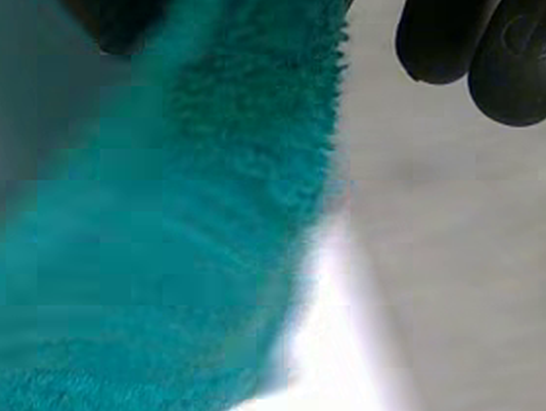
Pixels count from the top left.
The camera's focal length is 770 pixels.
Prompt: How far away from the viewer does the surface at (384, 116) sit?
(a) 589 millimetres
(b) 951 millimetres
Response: (a) 589 millimetres

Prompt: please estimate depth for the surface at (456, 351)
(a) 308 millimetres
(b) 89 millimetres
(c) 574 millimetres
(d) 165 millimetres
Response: (c) 574 millimetres

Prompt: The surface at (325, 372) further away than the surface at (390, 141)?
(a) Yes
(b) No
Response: (b) No

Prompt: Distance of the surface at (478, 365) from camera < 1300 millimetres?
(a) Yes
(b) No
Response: (a) Yes

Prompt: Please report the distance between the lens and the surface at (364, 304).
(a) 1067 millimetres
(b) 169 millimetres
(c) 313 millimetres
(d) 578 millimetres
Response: (d) 578 millimetres

